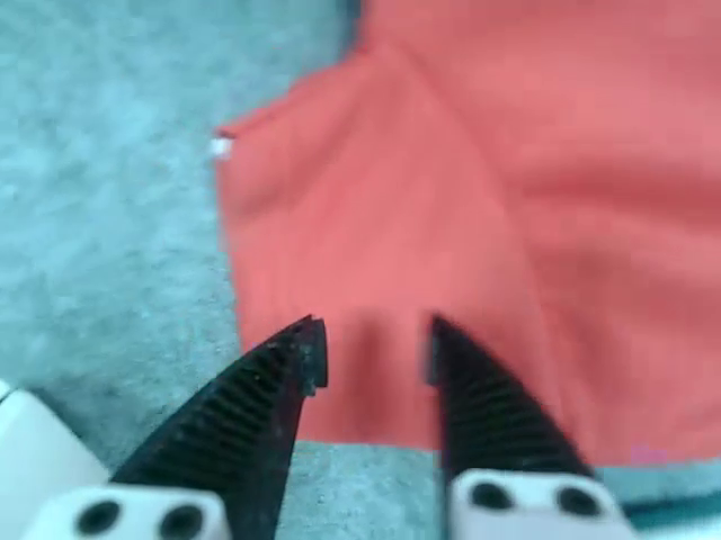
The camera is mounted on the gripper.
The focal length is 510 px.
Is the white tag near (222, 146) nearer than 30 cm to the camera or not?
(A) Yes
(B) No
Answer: A
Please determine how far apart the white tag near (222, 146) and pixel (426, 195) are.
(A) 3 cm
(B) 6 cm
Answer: B
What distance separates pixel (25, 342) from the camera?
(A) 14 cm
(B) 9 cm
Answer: A
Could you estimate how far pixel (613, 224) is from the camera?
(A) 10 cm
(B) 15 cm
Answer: B
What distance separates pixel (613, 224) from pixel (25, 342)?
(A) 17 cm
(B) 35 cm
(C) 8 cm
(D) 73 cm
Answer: A
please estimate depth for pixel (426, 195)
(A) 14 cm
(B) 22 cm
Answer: A
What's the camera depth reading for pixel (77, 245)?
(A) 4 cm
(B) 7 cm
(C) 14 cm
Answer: C
